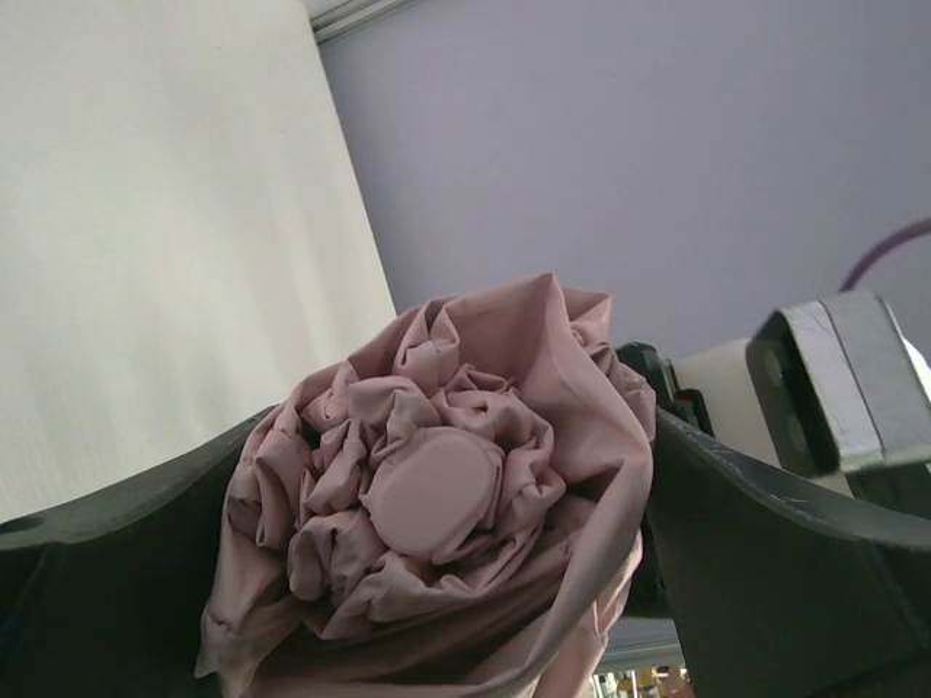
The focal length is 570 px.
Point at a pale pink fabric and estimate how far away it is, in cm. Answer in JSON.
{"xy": [441, 546], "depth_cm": 9.9}
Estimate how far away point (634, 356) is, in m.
0.193
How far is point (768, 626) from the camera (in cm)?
8.2
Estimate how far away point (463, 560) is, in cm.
10.2
